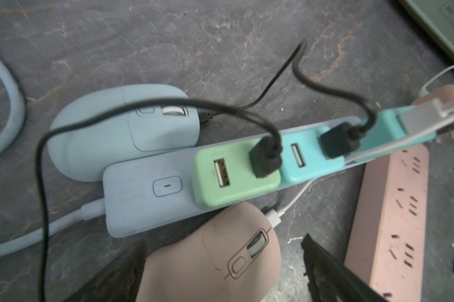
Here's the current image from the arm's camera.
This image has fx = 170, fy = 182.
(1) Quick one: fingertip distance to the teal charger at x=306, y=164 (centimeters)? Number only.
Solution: 6
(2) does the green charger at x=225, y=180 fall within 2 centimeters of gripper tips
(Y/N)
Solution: N
